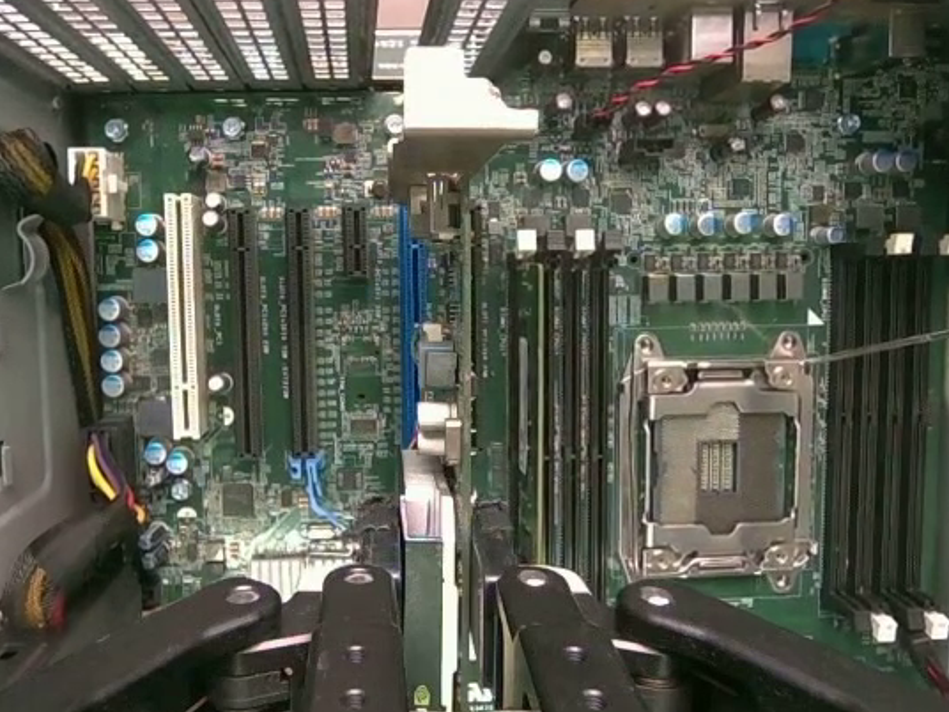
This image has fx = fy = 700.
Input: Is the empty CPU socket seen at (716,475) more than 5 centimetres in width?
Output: yes
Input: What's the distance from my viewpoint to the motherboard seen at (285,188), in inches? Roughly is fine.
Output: about 10 inches
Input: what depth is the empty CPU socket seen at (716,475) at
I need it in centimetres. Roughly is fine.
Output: about 27 centimetres
